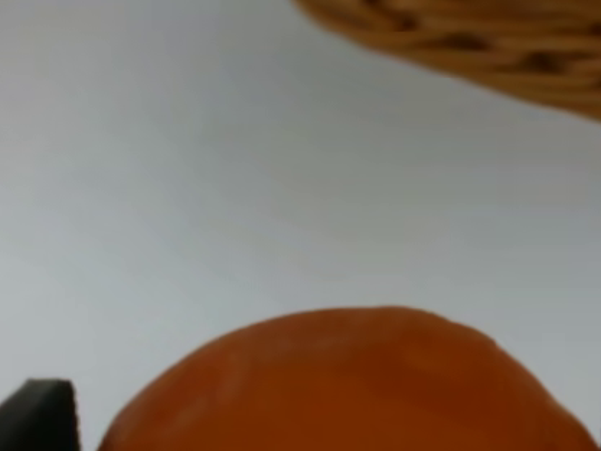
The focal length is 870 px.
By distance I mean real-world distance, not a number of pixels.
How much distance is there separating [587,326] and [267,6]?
12.8 cm

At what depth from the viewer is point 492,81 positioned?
0.15m

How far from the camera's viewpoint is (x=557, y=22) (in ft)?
0.49

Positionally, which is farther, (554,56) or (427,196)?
(427,196)

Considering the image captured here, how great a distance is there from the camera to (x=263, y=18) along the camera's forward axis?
227 mm

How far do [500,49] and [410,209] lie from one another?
9.8 centimetres

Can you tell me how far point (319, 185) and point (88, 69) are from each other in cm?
6.8

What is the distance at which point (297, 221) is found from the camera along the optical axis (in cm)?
23.8

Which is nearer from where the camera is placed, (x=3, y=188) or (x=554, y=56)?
(x=554, y=56)

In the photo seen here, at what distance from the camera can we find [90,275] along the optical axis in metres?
0.24

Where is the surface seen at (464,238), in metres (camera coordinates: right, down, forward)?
(0.046, 0.004, 0.243)

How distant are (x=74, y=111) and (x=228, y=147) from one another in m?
0.04

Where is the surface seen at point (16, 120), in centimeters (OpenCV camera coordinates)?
(-7.4, -2.7, 22.7)

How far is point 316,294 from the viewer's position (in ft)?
0.80

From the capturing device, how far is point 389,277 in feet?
0.80

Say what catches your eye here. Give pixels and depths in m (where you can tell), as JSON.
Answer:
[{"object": "orange", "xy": [348, 425]}, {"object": "tan basket", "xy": [499, 6], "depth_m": 0.147}]

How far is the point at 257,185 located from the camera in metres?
0.23
